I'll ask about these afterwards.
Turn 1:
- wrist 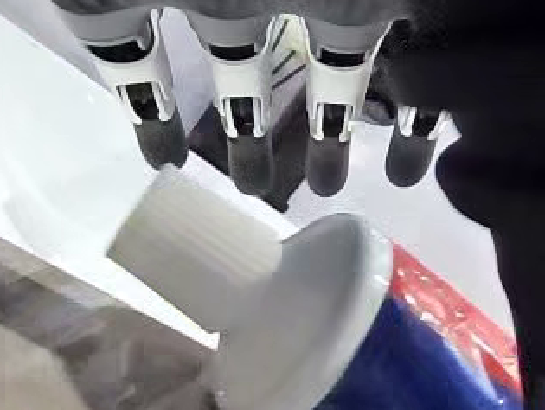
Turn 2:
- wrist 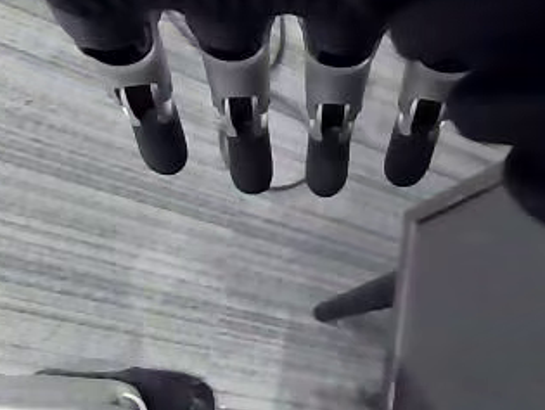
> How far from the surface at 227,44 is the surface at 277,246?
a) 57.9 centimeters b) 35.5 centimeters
a)
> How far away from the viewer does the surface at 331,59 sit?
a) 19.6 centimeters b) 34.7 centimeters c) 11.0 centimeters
c)
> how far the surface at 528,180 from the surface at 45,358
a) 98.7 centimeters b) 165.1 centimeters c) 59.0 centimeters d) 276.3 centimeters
c)
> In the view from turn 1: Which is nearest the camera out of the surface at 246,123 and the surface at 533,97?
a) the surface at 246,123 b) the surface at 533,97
b)
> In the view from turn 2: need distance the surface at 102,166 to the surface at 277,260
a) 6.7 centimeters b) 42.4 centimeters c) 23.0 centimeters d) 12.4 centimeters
c)
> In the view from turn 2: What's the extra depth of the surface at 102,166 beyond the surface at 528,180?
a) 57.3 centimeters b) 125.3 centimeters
a)
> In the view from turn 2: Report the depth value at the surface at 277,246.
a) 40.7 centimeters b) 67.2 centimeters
b)
